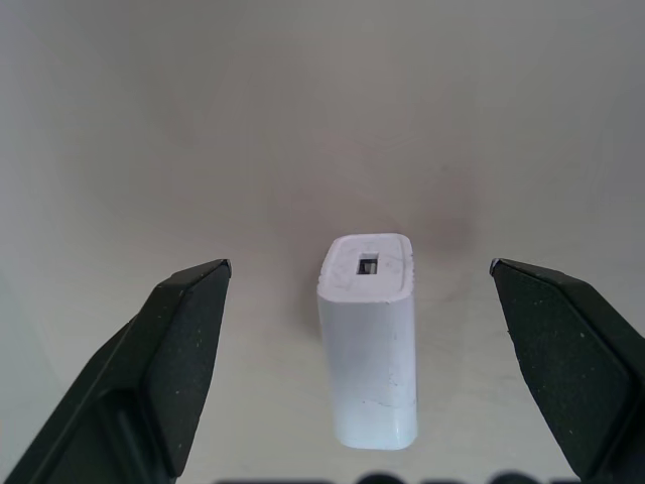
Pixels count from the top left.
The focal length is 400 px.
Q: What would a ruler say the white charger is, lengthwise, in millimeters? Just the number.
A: 63
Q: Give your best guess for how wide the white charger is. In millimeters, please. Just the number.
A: 23
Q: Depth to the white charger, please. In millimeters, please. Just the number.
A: 103
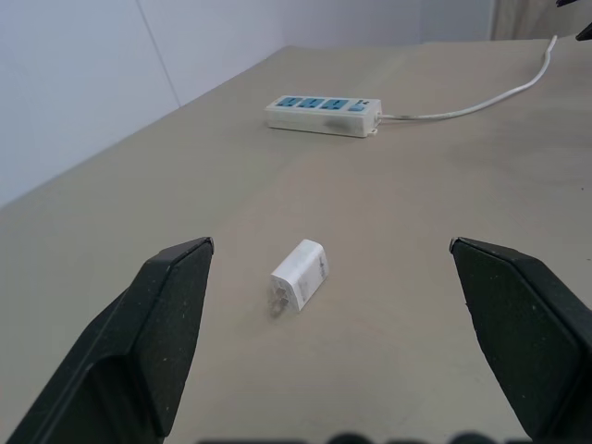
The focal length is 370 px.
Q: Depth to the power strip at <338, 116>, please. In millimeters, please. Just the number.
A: 485
